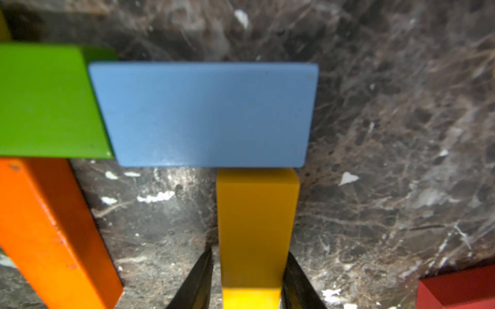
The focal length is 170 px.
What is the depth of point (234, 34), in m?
0.055
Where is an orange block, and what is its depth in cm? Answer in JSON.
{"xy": [50, 240], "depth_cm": 7.0}
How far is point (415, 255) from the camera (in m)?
0.097
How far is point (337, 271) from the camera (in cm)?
10.2
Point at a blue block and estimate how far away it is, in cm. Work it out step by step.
Pixel: (186, 114)
Edges: (102, 114), (311, 115)
Size in the image = sqrt((311 - 102)^2 + (115 - 114)^2) = 209 px
Physical size ≈ 6.0 cm
Depth = focal length * physical size / size in the image = 170 * 6.0 / 209 = 4.9 cm
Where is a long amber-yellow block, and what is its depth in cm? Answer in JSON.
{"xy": [256, 193], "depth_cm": 6.0}
